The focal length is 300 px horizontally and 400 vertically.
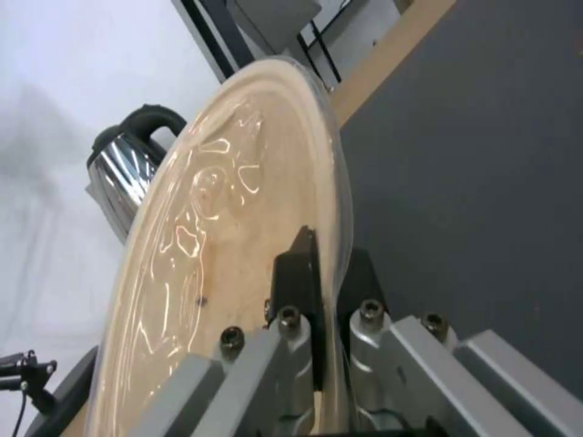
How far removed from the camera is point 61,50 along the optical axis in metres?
0.596

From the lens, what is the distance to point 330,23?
2.605 meters

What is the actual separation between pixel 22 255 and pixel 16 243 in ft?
0.081

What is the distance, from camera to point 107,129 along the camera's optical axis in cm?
63.9

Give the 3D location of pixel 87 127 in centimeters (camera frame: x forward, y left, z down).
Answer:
(63.6, 43.9, -15.3)

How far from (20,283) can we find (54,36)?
0.429 meters

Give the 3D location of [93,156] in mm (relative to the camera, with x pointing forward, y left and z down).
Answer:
(640, 430, -106)

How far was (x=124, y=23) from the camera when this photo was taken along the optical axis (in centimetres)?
60.7

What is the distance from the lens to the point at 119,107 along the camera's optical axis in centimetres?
63.9

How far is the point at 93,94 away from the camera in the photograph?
0.624m

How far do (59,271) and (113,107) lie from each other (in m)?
0.326

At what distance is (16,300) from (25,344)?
8.9 cm

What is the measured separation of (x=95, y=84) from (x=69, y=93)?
54mm

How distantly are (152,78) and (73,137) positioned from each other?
195 millimetres

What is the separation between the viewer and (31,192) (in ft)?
2.113

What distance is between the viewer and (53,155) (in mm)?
635

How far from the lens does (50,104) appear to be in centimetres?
61.3

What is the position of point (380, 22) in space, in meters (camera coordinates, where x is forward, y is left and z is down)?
(2.661, -0.808, -1.348)
